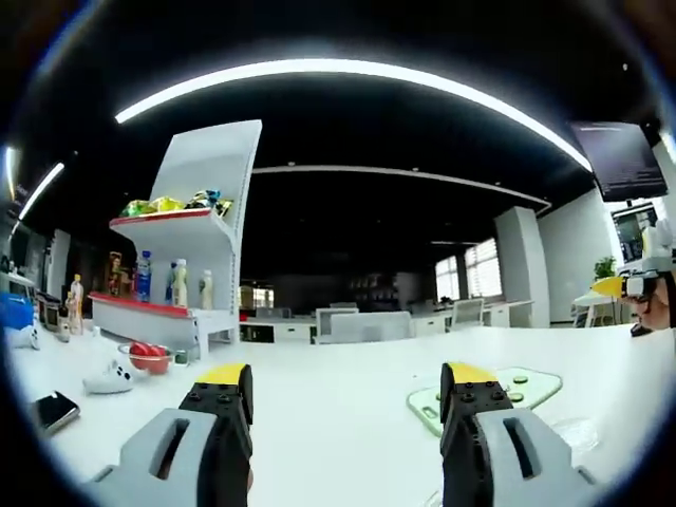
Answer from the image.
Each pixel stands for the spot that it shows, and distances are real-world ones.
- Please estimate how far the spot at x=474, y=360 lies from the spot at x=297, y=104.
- Approximately 2.59 m
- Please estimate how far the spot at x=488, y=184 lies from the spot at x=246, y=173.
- Approximately 3.44 m
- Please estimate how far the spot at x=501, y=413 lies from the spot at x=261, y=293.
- Approximately 4.36 m
